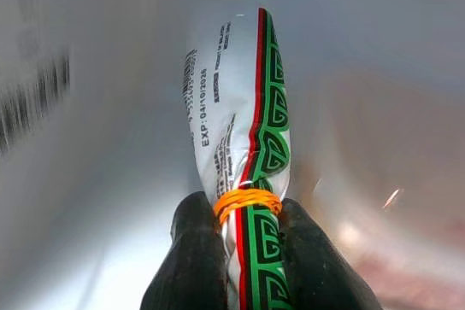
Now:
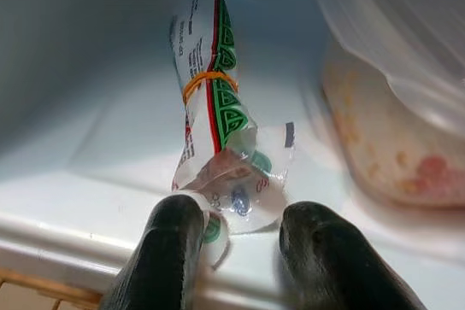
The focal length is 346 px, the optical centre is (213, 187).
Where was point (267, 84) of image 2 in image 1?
hidden
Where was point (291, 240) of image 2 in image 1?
on the gripper
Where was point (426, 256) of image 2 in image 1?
out of view
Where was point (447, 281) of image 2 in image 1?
out of view
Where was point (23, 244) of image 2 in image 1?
out of view
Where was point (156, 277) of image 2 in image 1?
on the gripper
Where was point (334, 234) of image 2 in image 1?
on the gripper
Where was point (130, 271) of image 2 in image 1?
on the gripper
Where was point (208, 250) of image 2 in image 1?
out of view
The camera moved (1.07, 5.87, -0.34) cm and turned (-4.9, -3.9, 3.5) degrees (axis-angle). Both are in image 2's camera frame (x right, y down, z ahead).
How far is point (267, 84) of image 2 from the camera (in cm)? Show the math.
Same point in image 1: hidden, so can't triangulate
Estimated depth ≈ 17.5 cm
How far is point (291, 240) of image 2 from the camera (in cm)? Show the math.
Same point in image 1: it moves with the camera, so can't triangulate
Estimated depth ≈ 10.3 cm
